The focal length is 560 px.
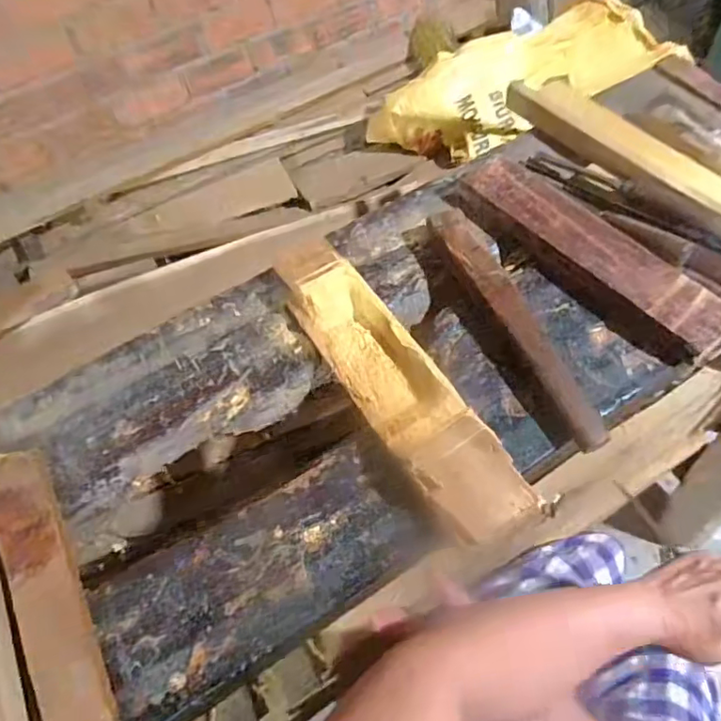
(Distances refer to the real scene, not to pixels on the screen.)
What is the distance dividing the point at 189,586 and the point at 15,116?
127.7 cm

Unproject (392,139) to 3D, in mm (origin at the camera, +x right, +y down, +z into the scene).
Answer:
(90, -566, 1479)

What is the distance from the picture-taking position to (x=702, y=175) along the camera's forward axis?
68.8 cm

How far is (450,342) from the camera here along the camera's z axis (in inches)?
24.79

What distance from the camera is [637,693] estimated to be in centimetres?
55.3

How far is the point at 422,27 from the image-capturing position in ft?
4.847

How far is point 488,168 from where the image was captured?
0.710 m

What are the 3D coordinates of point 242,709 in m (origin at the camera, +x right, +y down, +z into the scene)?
(-0.108, 0.329, 0.517)

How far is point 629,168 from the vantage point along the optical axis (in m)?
0.692

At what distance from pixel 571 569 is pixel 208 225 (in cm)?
112.8

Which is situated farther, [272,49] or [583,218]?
[272,49]

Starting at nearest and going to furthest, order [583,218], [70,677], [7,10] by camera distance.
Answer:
[70,677] → [583,218] → [7,10]

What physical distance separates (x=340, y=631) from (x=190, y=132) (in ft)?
4.521

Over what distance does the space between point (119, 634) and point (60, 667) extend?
0.049 m

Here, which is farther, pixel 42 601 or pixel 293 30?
pixel 293 30

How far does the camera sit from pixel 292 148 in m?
1.488

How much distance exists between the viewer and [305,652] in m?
0.534

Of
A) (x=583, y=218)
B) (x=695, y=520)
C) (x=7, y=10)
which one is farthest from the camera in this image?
(x=7, y=10)

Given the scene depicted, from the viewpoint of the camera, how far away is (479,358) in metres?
0.609

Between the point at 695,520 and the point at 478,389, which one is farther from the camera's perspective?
the point at 695,520

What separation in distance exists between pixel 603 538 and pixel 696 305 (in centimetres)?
30.3

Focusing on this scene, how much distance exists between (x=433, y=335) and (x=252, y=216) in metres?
0.907

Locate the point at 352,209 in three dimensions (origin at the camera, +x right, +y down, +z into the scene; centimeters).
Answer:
(-1.0, -30.5, 116.6)
